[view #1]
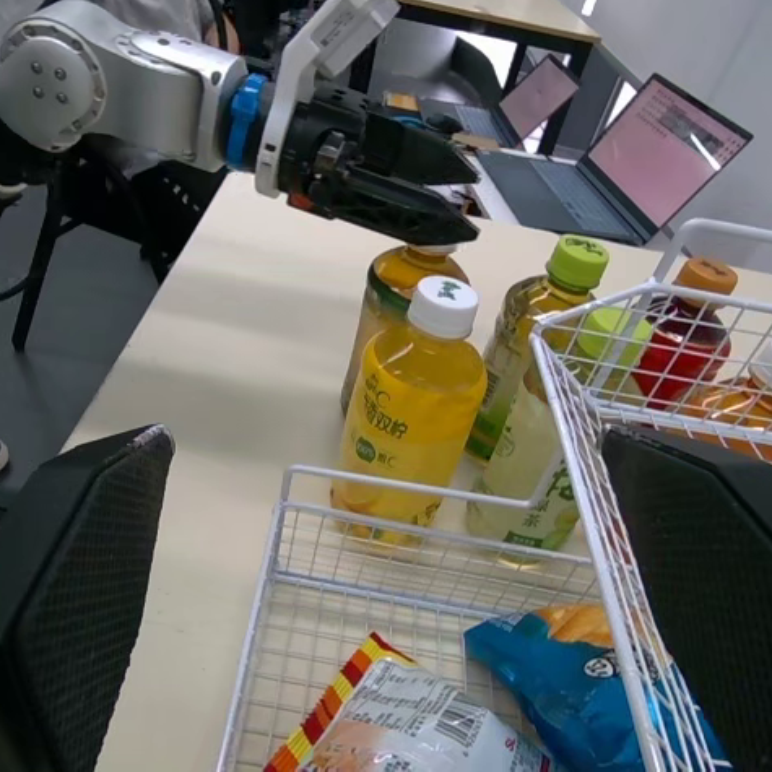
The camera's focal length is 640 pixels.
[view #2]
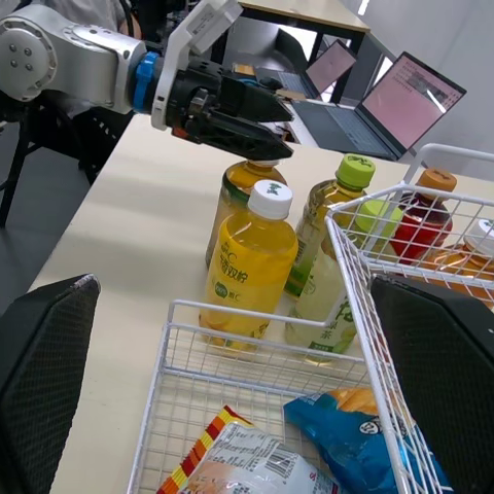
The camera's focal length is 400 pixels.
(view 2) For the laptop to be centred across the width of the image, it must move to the left.
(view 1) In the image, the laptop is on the right.
